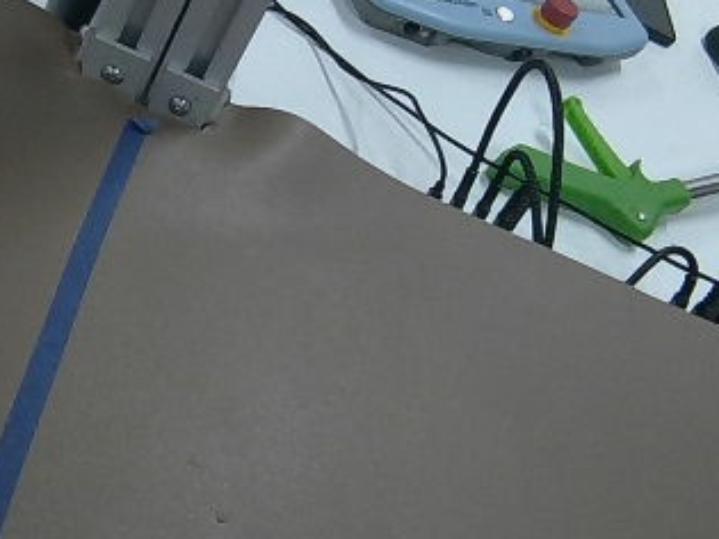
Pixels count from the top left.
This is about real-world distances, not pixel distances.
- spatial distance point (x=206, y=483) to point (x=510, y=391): 16 centimeters
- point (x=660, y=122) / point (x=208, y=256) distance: 59 centimeters
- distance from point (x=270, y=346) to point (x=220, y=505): 8 centimeters
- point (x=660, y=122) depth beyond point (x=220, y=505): 56 centimeters
